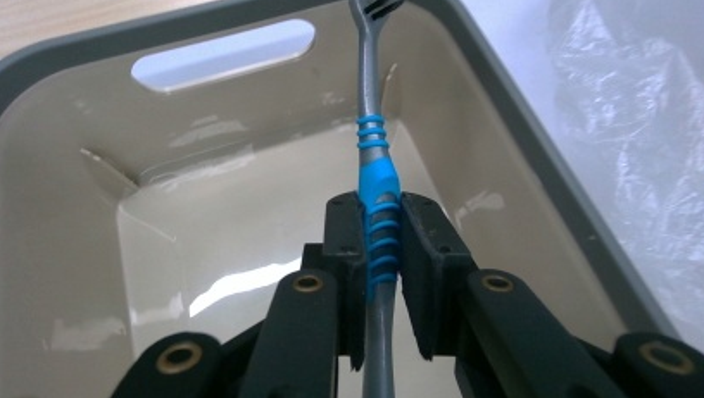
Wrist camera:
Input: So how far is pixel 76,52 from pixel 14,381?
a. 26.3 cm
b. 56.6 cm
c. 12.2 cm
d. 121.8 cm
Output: c
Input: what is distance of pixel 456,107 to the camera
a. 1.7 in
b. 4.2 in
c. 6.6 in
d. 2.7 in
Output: c
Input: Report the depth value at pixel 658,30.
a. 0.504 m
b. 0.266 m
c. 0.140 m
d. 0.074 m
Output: b
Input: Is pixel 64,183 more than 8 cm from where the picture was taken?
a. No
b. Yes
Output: b
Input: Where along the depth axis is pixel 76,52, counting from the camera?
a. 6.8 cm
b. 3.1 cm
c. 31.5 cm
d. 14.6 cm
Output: d
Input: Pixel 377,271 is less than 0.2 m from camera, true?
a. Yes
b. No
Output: a
